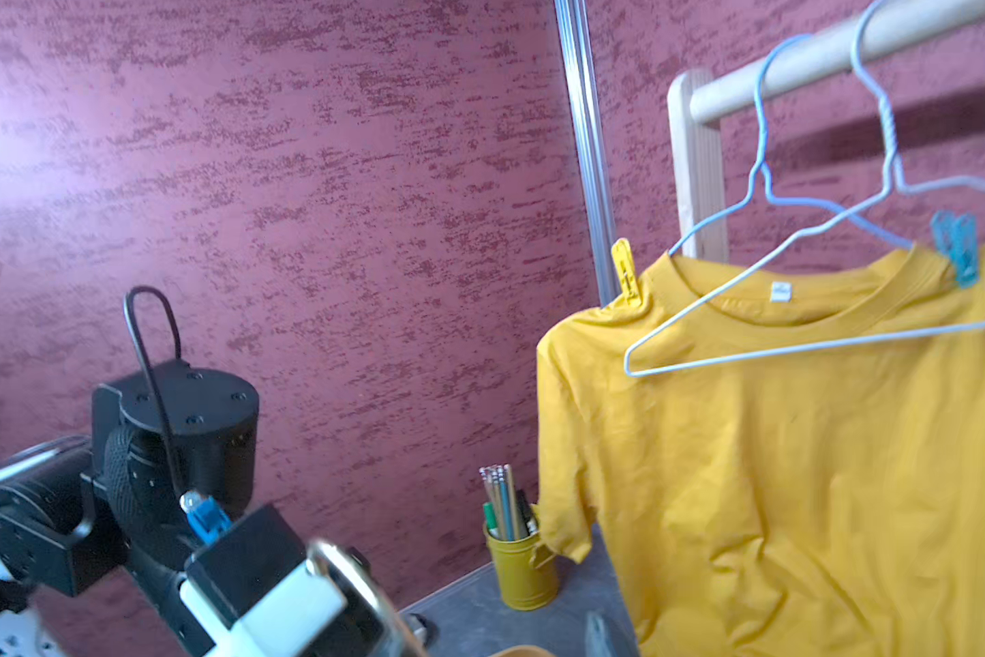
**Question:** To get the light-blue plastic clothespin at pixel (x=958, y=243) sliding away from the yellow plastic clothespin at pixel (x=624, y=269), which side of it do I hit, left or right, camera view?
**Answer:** left

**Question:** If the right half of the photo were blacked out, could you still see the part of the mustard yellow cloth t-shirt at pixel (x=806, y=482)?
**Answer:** no

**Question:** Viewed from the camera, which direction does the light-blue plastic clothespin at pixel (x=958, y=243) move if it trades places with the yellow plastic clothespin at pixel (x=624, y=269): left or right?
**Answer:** left

